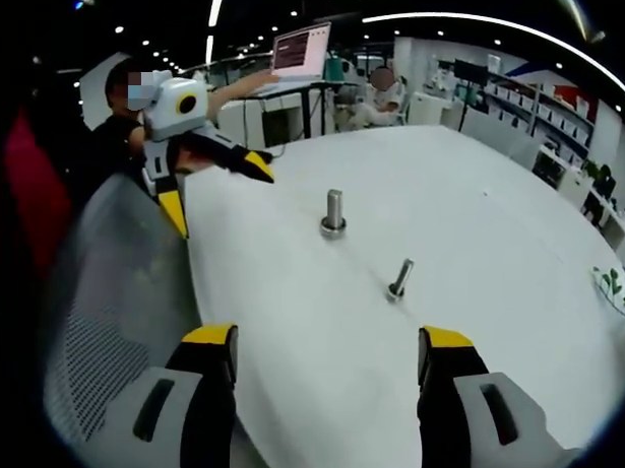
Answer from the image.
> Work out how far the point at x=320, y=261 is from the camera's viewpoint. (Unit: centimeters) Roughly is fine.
27
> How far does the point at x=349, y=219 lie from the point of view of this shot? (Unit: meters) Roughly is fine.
0.32
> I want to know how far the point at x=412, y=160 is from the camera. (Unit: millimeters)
495
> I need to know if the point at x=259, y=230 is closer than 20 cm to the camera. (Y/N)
N.
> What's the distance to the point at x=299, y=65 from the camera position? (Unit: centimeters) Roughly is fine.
63
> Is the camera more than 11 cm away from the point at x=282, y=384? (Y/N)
Y.
